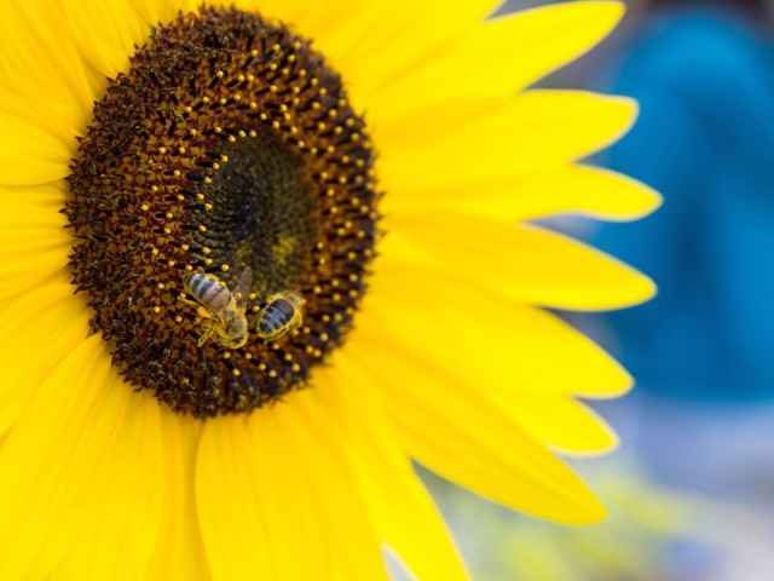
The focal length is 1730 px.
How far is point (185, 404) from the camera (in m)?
0.28
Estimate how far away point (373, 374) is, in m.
0.30
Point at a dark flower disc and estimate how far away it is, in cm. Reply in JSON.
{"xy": [220, 208], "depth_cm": 27.8}
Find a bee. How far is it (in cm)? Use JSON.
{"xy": [220, 306], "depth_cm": 26.0}
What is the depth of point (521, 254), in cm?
30.5
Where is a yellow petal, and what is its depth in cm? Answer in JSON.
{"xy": [538, 197], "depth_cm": 30.4}
